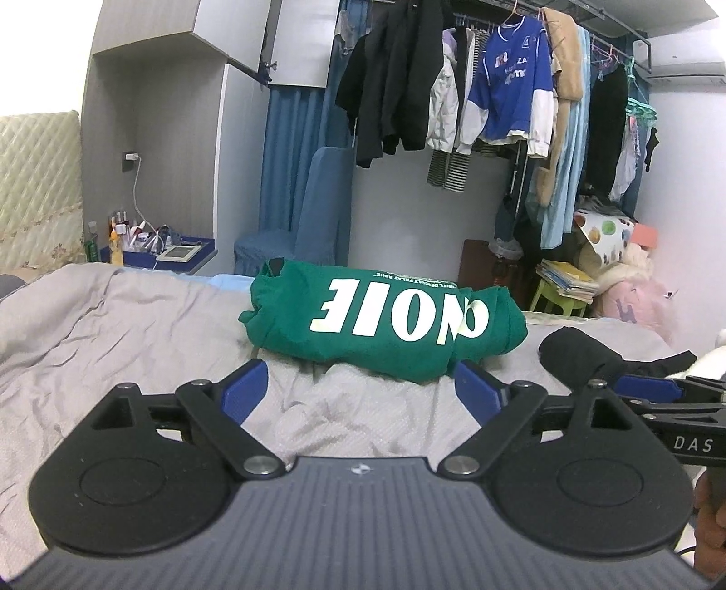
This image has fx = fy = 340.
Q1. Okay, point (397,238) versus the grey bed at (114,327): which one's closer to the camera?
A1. the grey bed at (114,327)

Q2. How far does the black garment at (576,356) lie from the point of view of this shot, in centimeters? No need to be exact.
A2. ~56 centimeters

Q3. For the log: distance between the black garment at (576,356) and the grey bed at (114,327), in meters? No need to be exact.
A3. ~0.96 meters

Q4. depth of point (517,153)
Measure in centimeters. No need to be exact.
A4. ~141 centimeters

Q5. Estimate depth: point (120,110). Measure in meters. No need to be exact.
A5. ~1.04 meters

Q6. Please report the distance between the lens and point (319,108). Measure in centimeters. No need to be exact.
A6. ~199 centimeters

